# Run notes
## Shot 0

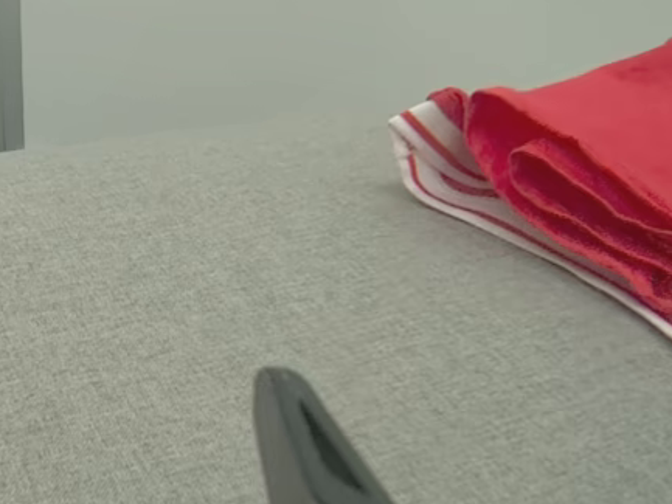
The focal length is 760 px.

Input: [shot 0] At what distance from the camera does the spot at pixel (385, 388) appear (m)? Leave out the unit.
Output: 0.225
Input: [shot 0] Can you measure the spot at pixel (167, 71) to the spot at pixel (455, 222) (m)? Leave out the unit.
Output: 0.450
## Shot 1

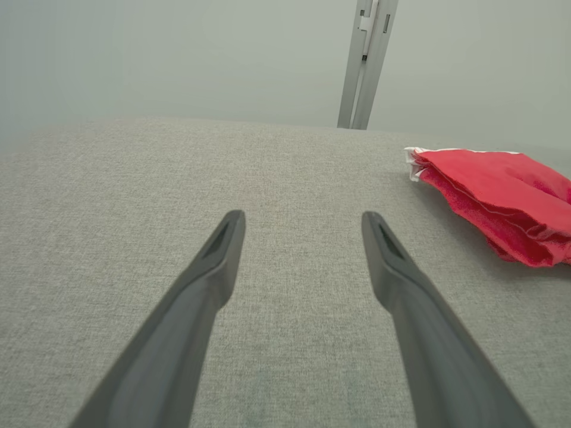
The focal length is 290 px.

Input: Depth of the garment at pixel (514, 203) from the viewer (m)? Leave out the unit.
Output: 0.201
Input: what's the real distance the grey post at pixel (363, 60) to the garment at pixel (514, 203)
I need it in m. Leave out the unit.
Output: 0.558
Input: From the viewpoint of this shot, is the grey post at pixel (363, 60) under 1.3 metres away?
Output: Yes.
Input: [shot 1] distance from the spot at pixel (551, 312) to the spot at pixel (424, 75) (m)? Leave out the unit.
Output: 0.617
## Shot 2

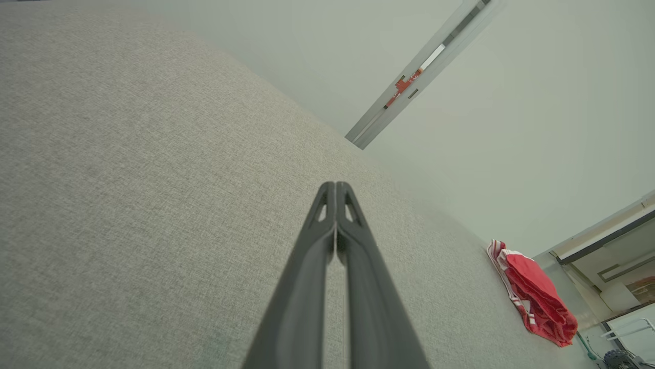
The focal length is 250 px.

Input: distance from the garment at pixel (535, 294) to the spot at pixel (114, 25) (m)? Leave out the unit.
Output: 0.788
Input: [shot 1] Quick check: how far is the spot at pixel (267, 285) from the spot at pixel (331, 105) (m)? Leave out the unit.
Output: 0.612
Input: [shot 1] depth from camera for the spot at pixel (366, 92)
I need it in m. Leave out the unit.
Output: 0.677
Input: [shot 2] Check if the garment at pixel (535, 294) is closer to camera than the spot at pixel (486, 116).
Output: Yes.
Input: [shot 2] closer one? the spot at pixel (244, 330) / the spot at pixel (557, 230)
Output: spot at pixel (244, 330)
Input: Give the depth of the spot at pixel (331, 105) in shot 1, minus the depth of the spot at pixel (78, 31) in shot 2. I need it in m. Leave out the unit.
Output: 0.457
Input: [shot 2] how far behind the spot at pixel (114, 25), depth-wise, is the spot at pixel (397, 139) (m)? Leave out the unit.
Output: 0.517
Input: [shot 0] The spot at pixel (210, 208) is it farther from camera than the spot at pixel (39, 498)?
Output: Yes.
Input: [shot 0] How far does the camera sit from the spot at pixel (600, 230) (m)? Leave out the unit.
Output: 0.295
